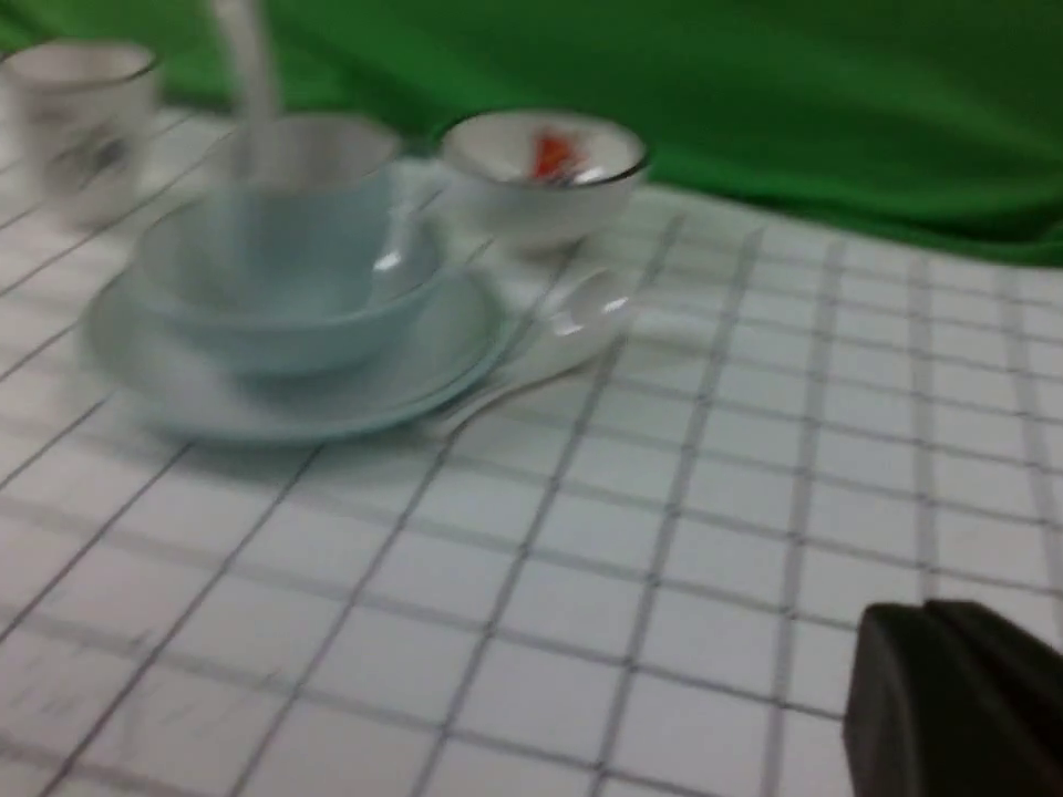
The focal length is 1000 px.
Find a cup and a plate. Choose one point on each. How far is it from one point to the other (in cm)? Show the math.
Cup: pixel (78, 84), depth: about 49.5 cm
Plate: pixel (206, 402), depth: about 40.2 cm
Offset in the image plane: about 18.4 cm
Depth offset = 49.5 - 40.2 = 9.3 cm
Distance = sqrt(offset in the image plane^2 + depth offset^2) = sqrt(18.4^2 + 9.3^2) = 20.6 cm
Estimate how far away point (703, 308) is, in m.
0.52
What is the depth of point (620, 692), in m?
0.31
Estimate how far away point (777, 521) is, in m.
0.39
